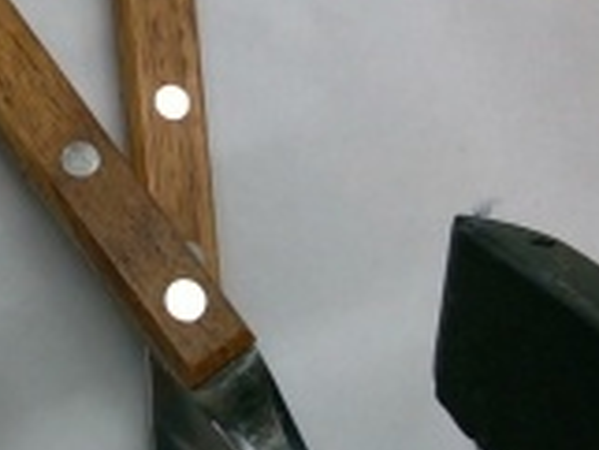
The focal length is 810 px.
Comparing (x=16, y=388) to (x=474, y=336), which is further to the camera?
(x=16, y=388)

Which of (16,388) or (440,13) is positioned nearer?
(16,388)

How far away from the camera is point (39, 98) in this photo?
122mm

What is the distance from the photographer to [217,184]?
148mm

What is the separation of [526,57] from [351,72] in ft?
0.146

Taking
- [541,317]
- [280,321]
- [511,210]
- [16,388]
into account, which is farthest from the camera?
[511,210]

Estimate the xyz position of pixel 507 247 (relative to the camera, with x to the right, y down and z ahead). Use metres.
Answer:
(0.021, 0.002, 0.093)

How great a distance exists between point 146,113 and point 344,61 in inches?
1.98

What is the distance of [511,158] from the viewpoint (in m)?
0.180

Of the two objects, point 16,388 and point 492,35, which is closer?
point 16,388

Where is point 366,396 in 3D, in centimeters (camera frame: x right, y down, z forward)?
(1.1, 3.0, 14.8)

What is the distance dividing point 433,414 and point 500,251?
0.223 feet

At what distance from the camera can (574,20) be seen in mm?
201

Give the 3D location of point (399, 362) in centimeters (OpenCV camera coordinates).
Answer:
(1.7, 2.5, 15.4)

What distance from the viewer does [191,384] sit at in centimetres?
11.5

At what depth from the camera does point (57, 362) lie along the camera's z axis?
12.6 cm

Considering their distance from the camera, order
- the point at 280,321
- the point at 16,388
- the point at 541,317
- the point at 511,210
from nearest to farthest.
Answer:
1. the point at 541,317
2. the point at 16,388
3. the point at 280,321
4. the point at 511,210

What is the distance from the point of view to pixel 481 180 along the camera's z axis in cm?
17.5

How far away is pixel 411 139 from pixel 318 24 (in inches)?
1.18

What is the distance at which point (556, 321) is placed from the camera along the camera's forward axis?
0.084 meters

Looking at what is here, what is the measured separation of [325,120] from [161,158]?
41mm

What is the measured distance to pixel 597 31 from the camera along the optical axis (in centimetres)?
20.3
